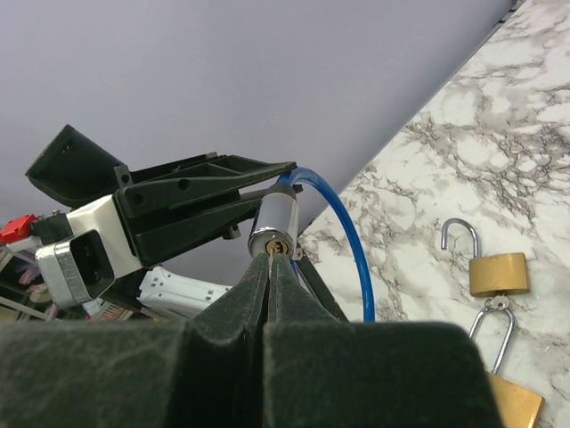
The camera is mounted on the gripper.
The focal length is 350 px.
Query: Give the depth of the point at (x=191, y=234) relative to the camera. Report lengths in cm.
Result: The camera is 25.6cm from the point at (x=191, y=234).
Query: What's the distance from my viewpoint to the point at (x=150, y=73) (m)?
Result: Close to 0.609m.
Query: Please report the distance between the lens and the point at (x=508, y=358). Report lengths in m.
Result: Roughly 0.395m from the viewpoint.
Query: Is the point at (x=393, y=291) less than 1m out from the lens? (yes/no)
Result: yes
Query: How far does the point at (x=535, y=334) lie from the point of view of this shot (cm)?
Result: The depth is 38.9cm.
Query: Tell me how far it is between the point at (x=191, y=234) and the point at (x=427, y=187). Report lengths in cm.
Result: Straight line: 48.8cm.
